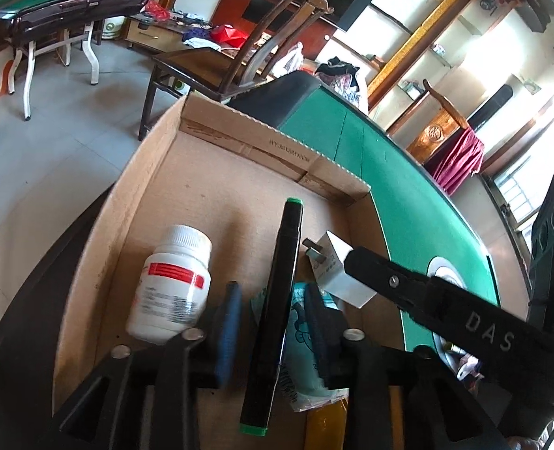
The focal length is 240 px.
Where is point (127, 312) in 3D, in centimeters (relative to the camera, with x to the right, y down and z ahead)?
(-7.7, 4.5, 10.3)

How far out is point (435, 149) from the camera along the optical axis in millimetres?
1036

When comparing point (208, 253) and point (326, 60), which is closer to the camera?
point (208, 253)

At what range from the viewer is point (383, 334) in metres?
0.167

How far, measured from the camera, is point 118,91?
1211mm

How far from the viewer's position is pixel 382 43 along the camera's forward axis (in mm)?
1459

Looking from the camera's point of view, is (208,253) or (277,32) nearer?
(208,253)

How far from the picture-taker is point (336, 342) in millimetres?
74

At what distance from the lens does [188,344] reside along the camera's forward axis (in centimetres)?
6.9

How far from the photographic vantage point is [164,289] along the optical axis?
9.2 cm

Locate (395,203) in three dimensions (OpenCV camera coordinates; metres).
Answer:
(0.190, -0.035, 0.356)

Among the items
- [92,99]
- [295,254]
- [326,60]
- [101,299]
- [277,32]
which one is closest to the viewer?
[101,299]

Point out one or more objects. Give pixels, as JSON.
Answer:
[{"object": "window", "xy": [515, 195]}]

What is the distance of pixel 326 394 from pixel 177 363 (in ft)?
0.264

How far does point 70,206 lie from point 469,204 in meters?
2.575

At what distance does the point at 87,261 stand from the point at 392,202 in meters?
0.379

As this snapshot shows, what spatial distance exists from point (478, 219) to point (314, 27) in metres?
2.013

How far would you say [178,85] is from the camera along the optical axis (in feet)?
3.330
